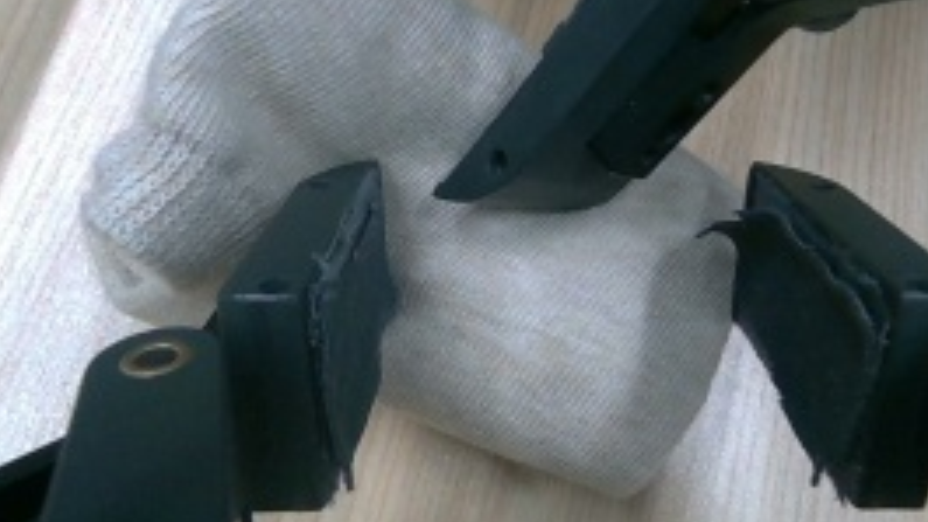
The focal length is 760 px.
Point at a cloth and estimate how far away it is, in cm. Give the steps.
Pixel: (327, 68)
Edge pixels: (155, 58), (685, 425)
Span in the image = sqrt((685 - 155)^2 + (425 - 58)^2) = 645 px
Real span: about 7.7 cm
Distance = focal length * real span / span in the image = 760 * 7.7 / 645 = 9.1 cm
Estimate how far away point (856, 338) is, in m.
0.065
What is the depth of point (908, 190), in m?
0.137
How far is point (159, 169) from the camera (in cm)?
8.6
